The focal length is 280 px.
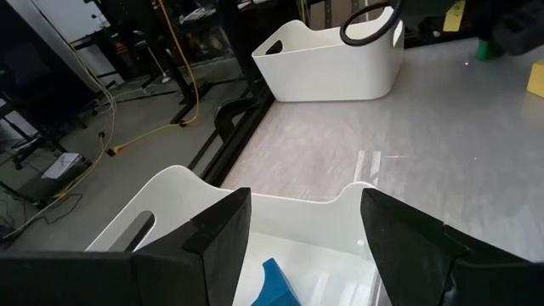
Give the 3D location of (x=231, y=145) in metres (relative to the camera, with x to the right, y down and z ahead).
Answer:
(-0.058, -0.014, 0.371)

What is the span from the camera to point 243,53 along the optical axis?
1.709 meters

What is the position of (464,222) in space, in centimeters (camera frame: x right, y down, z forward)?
(14.1, 4.9, 20.3)

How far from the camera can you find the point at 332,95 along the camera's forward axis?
14.89 inches

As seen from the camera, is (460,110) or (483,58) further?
(483,58)

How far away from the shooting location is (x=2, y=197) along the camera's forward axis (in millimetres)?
2466

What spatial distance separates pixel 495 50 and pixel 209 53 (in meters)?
3.282

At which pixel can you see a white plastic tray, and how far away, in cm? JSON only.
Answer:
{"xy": [171, 200], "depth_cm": 24.9}

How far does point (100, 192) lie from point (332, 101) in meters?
2.177

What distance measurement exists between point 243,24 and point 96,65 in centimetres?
274.9

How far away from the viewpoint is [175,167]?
0.796ft

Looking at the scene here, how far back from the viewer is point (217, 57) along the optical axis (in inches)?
128.64

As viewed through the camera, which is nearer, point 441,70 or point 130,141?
point 441,70

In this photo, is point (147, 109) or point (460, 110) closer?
point (460, 110)

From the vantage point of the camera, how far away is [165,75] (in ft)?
10.946

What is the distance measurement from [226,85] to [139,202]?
2.657 meters

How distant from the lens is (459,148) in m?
0.254

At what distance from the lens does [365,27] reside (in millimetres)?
420
